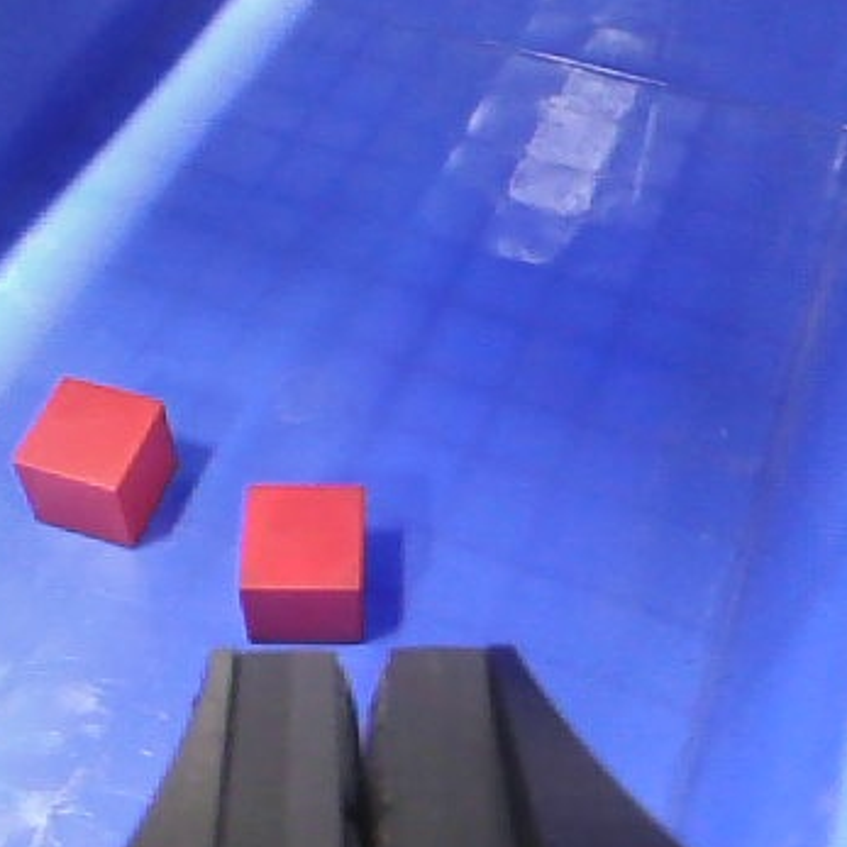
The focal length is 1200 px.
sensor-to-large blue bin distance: 49.7 cm.
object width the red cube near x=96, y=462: 4.8 cm.
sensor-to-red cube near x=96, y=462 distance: 37.1 cm.
